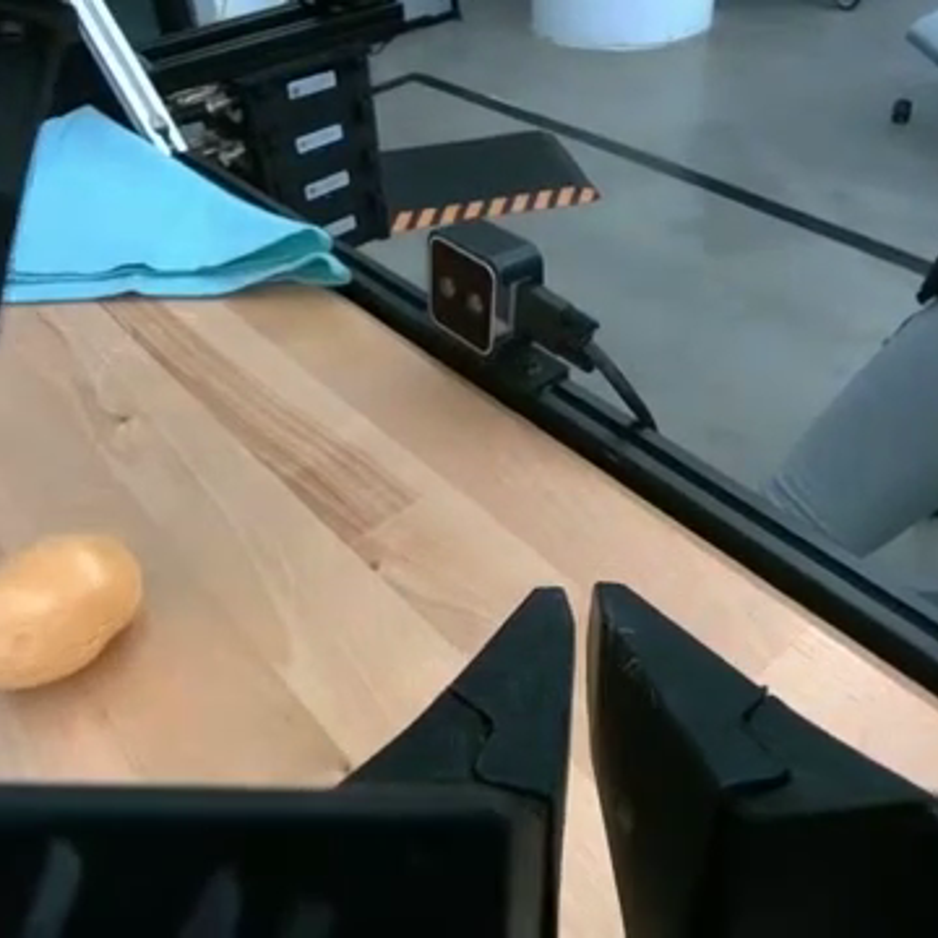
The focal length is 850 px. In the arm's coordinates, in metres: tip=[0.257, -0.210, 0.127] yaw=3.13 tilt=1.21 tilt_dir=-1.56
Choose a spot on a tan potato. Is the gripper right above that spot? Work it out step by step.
Tan potato: pixel (29, 624)
Spot straight below the gripper: below the picture
Gap right in the picture ≈ -0.151 m
Gap up in the picture ≈ 0.083 m
Picture right, in the arm's axes = (cos(yaw), sin(yaw)) = (cos(3.13), sin(3.13)) = (-1.000, 0.012)
Picture up, in the arm's axes = (-sin(yaw), cos(yaw)) = (-0.012, -1.000)
Move = gap right × picture right + gap up × picture up = -0.151 × (-1.000, 0.012) + 0.083 × (-0.012, -1.000) = (0.150, -0.085) m
Target = tip + move = (0.257, -0.210) + (0.150, -0.085) = (0.407, -0.295) m
Length of the move = √(0.150² + (-0.085)²) = 0.172 m
Lined up (within 0.02 m)? 0.172 ≥ 0.02, so no
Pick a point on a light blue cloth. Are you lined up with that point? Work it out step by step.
Light blue cloth: pixel (134, 230)
Spot straight below the gripper: below the picture
Gap right in the picture ≈ -0.221 m
Gap up in the picture ≈ 0.369 m
Picture right, in the arm's axes = (cos(yaw), sin(yaw)) = (cos(3.13), sin(3.13)) = (-1.000, 0.012)
Picture up, in the arm's axes = (-sin(yaw), cos(yaw)) = (-0.012, -1.000)
Move = gap right × picture right + gap up × picture up = -0.221 × (-1.000, 0.012) + 0.369 × (-0.012, -1.000) = (0.217, -0.372) m
Target = tip + move = (0.257, -0.210) + (0.217, -0.372) = (0.474, -0.582) m
Length of the move = √(0.217² + (-0.372)²) = 0.431 m
Lined up (within 0.02 m)? 0.431 ≥ 0.02, so no
